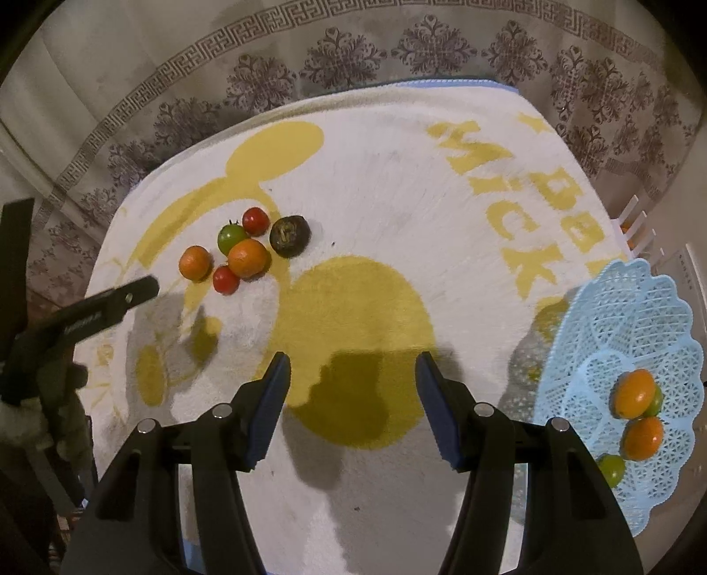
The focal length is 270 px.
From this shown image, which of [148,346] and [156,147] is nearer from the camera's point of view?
[148,346]

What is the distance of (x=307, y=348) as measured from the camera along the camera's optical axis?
21.4 cm

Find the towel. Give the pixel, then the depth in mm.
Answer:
(398,186), 249 mm

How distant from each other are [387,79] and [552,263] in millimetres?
412

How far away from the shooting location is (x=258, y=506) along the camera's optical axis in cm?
16.8

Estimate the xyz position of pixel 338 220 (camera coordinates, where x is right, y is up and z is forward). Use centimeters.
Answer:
(-1.2, 6.6, 25.3)

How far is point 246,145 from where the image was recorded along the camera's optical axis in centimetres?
35.3

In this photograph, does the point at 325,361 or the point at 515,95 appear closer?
the point at 325,361

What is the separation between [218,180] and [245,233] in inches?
5.67

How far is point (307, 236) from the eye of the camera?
246 millimetres

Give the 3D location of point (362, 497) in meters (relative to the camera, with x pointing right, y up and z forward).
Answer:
(0.009, -0.155, 0.159)

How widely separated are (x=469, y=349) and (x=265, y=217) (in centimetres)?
22.6

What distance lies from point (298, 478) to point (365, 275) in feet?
0.581

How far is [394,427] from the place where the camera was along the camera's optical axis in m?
0.175

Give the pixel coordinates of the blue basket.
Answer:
[663,319]

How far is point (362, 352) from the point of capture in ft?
0.664

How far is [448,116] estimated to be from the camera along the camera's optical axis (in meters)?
0.263

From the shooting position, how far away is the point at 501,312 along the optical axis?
0.598ft

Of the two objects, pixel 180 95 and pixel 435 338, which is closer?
pixel 435 338
